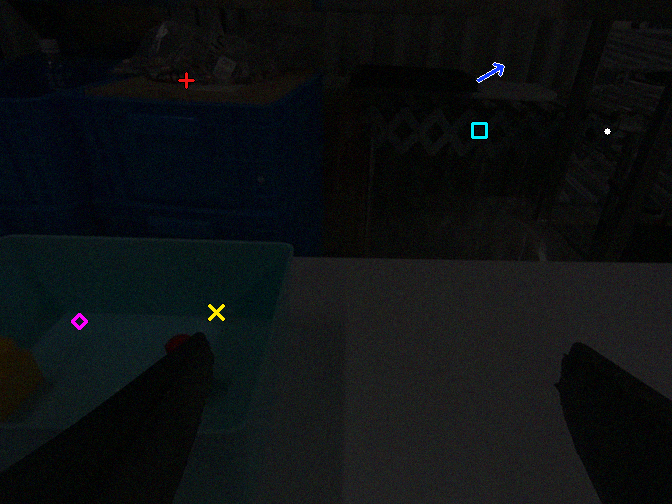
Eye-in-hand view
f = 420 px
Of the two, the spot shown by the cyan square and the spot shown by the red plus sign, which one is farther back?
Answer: The spot shown by the cyan square
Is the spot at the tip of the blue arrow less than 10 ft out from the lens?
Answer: Yes
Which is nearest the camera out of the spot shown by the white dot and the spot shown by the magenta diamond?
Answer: The spot shown by the magenta diamond
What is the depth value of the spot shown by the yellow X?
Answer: 1.6 ft
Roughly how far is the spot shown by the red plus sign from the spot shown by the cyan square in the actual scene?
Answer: 3.4 ft
